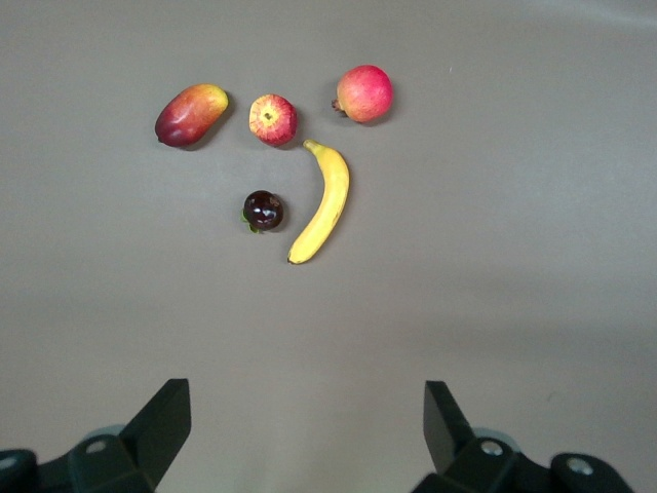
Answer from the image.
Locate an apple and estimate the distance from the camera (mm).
(272,117), 559 millimeters
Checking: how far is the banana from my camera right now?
around 590 millimeters
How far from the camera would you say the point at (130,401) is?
around 689 millimeters
